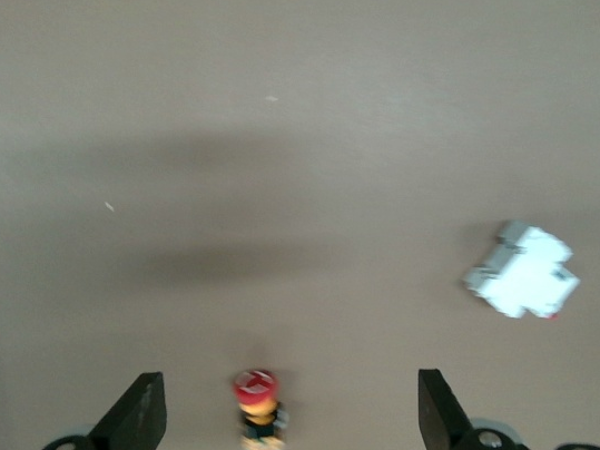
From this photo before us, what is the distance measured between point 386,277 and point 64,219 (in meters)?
0.29

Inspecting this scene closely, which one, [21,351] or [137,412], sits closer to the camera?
[137,412]

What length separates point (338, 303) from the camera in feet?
1.32

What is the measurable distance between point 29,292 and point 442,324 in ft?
1.25

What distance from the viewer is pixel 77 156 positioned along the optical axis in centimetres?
36.8

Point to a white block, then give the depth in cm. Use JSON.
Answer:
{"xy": [521, 271], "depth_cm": 36.3}

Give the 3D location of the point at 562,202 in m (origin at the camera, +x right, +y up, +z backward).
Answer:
(0.244, 0.021, -0.386)

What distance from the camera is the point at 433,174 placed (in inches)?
14.92

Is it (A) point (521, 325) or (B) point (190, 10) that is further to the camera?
(A) point (521, 325)

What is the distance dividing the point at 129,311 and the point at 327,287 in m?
0.18

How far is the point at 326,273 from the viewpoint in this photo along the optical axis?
1.299ft

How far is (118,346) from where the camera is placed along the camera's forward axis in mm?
404

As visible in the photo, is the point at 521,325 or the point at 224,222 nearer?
the point at 224,222

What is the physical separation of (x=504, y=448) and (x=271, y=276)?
0.30 m

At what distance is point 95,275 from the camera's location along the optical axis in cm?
39.0

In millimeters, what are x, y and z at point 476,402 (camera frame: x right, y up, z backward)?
(179, -180, -427)

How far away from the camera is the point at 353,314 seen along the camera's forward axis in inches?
15.93

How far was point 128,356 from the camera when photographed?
0.41 meters
